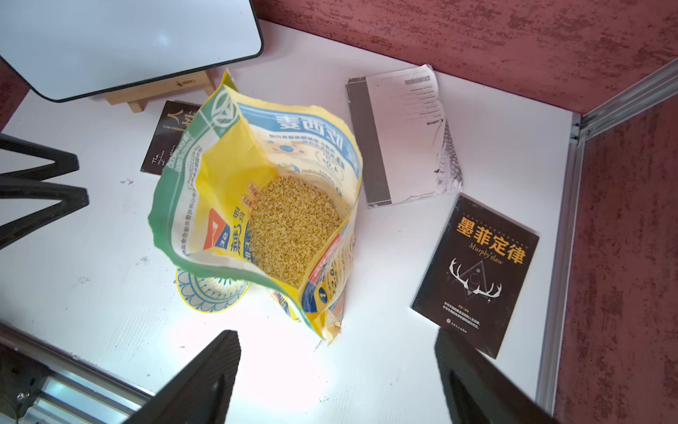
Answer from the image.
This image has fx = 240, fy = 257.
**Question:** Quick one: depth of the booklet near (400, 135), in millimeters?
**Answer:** 462

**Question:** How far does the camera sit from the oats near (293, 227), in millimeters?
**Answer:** 338

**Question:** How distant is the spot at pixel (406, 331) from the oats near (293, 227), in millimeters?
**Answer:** 252

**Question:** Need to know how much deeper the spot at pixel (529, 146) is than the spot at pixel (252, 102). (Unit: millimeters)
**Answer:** 263

